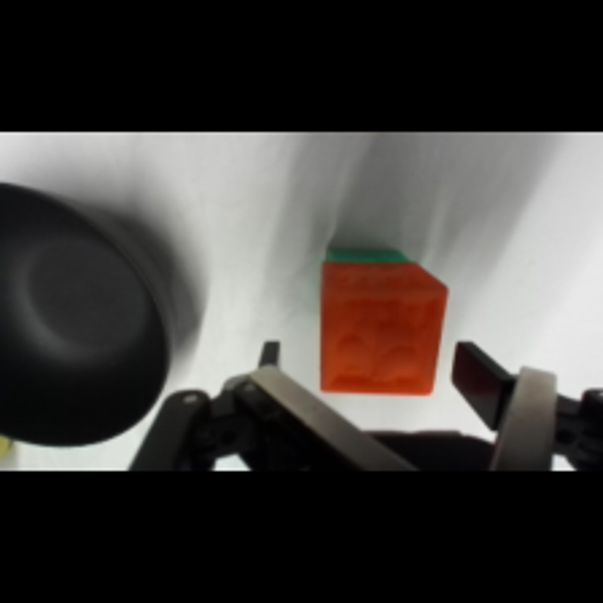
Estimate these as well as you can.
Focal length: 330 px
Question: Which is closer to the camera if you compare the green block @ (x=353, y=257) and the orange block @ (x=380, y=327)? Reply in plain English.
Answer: Closer: the orange block

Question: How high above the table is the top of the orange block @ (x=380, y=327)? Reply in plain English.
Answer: Its top is 10.2 centimetres up.

